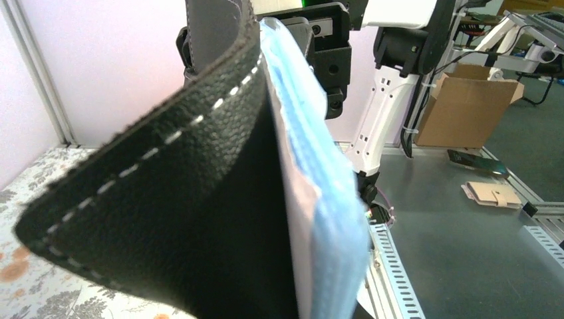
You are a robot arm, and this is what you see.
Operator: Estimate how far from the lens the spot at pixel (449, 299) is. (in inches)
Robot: The depth is 20.1 inches.
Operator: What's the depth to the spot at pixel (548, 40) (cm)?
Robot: It's 56.3 centimeters away.
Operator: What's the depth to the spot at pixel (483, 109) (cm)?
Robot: The depth is 86.4 centimeters.
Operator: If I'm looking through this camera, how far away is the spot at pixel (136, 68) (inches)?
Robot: About 29.4 inches.
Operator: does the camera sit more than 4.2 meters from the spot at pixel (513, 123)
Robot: No
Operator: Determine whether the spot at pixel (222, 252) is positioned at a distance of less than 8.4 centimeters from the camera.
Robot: Yes
